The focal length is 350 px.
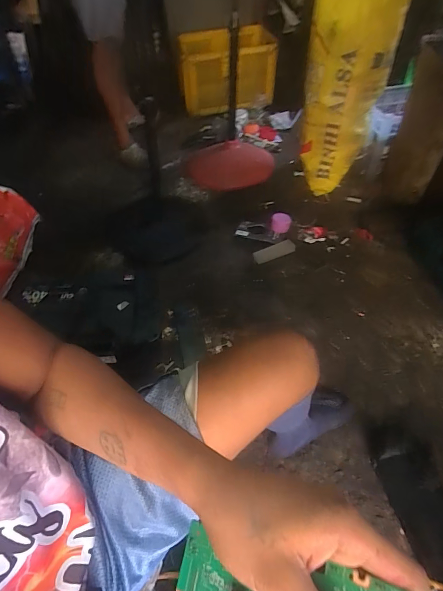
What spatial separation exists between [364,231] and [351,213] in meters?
0.116

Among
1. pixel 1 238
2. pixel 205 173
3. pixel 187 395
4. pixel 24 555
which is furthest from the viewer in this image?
pixel 205 173

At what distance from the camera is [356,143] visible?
1.415 m

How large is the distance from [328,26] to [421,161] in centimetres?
55.0

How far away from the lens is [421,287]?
1.193 m

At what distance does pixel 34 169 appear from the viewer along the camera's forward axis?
71.19 inches

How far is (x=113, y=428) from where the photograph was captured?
266mm

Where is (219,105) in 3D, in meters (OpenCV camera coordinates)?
(-0.017, -0.966, 1.918)

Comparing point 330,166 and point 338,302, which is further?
point 330,166

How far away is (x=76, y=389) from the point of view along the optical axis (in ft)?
0.968

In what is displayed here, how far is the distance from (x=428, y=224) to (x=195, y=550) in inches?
53.74

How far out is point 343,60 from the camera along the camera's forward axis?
50.37 inches

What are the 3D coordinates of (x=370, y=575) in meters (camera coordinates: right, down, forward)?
(0.083, 0.156, 0.185)

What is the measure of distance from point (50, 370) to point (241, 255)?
104.1 centimetres

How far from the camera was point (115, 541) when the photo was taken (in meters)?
0.380

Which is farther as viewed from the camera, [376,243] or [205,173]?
[205,173]

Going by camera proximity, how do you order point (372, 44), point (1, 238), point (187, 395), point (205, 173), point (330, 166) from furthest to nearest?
point (205, 173) > point (330, 166) > point (372, 44) > point (1, 238) > point (187, 395)

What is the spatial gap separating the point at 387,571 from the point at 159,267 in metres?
1.116

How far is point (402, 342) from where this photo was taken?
105.4cm

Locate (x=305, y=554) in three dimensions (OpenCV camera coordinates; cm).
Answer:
(4.7, 14.5, 18.5)

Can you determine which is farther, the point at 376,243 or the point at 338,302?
the point at 376,243

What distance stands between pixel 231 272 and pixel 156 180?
59.5 cm

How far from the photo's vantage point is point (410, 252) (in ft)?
4.213
